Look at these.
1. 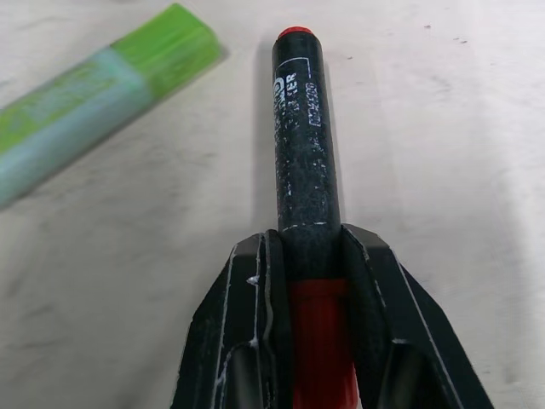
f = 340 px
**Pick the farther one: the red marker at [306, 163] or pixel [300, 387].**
the red marker at [306, 163]

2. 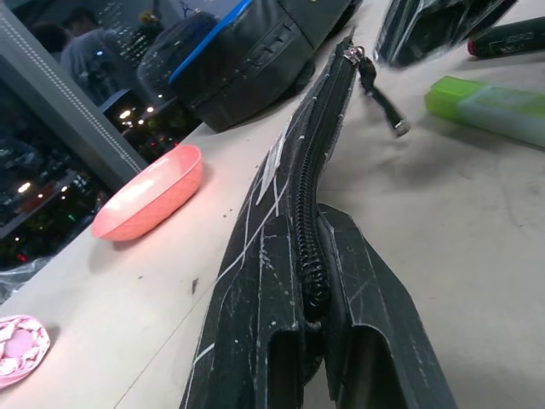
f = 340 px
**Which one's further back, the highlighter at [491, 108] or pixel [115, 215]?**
pixel [115, 215]

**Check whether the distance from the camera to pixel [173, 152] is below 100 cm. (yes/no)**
yes

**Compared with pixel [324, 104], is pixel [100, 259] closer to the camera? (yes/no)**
no

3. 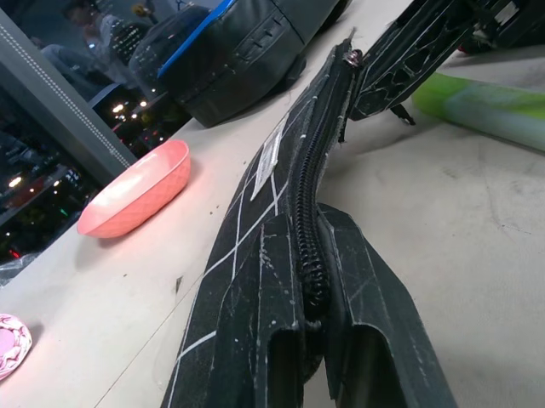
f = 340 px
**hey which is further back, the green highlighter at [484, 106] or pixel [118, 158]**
pixel [118, 158]

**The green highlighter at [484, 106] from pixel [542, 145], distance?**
around 3.6 cm

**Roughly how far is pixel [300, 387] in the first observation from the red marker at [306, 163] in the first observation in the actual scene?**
around 5.8 cm

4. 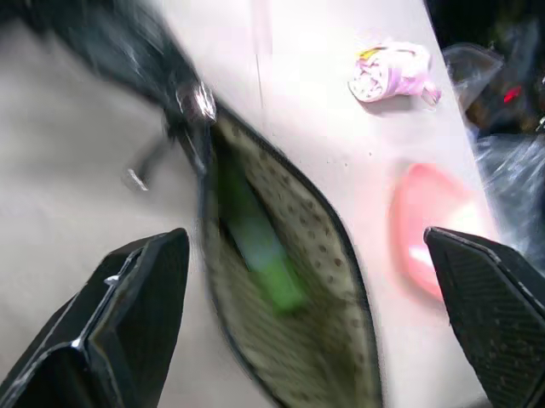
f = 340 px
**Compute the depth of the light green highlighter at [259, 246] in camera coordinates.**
around 22.2 cm

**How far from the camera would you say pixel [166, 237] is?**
around 8.5 cm

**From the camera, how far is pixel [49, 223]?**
around 18.5 cm

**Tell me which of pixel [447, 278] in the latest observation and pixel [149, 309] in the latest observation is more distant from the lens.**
pixel [447, 278] in the latest observation

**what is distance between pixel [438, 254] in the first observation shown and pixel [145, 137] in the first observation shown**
around 10.3 cm

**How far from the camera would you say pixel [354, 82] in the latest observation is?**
around 38.4 cm

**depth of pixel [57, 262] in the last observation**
around 18.1 cm

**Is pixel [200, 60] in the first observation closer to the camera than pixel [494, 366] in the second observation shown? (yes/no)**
no

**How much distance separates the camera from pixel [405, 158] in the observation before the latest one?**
around 18.8 cm

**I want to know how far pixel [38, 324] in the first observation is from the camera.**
around 8.9 cm

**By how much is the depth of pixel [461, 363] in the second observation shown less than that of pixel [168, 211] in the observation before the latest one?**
24.4 cm

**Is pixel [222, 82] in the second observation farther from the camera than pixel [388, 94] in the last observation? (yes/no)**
yes

